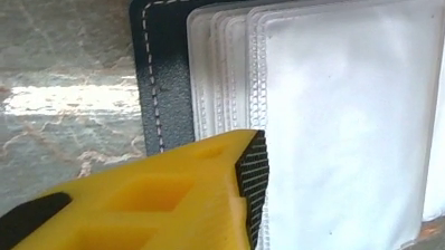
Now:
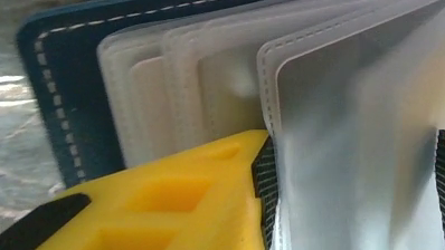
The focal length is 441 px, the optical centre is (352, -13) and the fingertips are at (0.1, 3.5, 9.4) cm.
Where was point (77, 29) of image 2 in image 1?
[171, 3]
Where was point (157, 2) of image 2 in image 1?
out of view
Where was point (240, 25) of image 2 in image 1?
[293, 11]
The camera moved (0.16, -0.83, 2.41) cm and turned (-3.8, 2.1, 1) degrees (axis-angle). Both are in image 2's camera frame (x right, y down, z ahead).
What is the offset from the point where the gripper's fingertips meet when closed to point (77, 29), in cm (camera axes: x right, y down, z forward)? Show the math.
Same point in image 1: (171, 3)
Lens distortion: small
With the camera's turn undone = (171, 3) rotated by (3.8, -2.1, -1) degrees = (152, -23)
Shift in x = 152 - 77 = 75 px
Pixels from centre = 152 - 352 = -200 px
Depth = (focal length · move right - pixels from centre · move ahead) / shift = (441 · 0.16 - (-200) · 2.41) / 75 = (70.56 - (-482)) / 75 = 552.56 / 75 = 7.4 cm
Right of the camera = (x - centre x) · depth / focal length = (77 - 352) · 7.4 / 441 = -4.6 cm
Down from the camera = (y - centre y) · depth / focal length = (29 - (-13)) · 7.4 / 441 = 0.7 cm
Offset = (right, down, depth) - fingertips = (-4.6, 0.7, 7.4) - (0.1, 3.5, 9.4) = (-4.7, -2.8, -2.0) cm
Would closing now pinch that exact spot? no
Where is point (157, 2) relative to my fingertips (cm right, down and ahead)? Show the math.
Same point in image 1: out of view, so can't triangulate
Depth ≈ 8.5 cm
Right of the camera = (x - centre x) · depth / focal length = (157 - 352) · 8.5 / 441 = -3.8 cm
Down from the camera = (y - centre y) · depth / focal length = (2 - (-13)) · 8.5 / 441 = 0.3 cm
Offset = (right, down, depth) - fingertips = (-3.8, 0.3, 8.5) - (0.1, 3.5, 9.4) = (-3.9, -3.2, -0.9) cm
Would closing now pinch that exact spot? no
